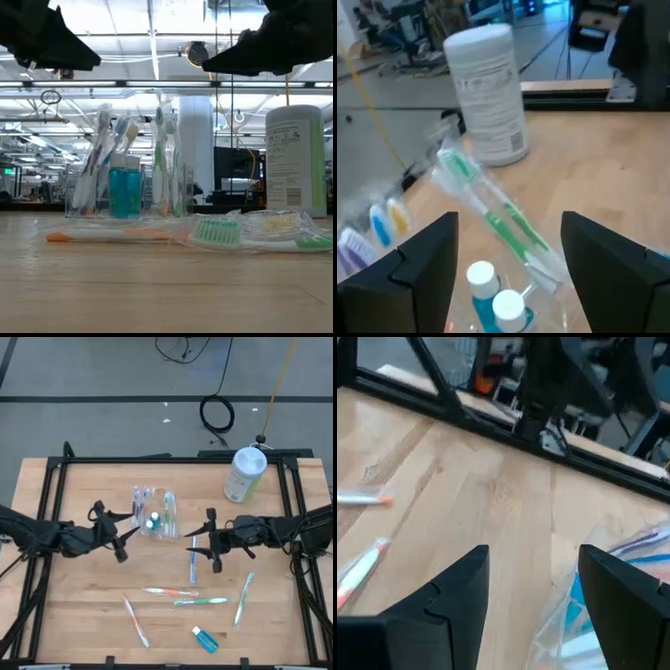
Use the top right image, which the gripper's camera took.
Which way and how far, horizontally and vertically, to line the fingers up with the white bottle caps at (492, 291), in inches? A rough figure will do. Answer in JSON. Use signs: + is left and up.

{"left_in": 0, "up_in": -5}

Can you confirm the jaws are lined up with the green wrapped toothbrush at (497, 208) to within 1.5 inches? Answer in JSON.

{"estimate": false}

Along the tool's pointing axis, how far past the tip is the white bottle caps at (492, 291), in inches? A rough figure will do. Answer in JSON.

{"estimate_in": 4}

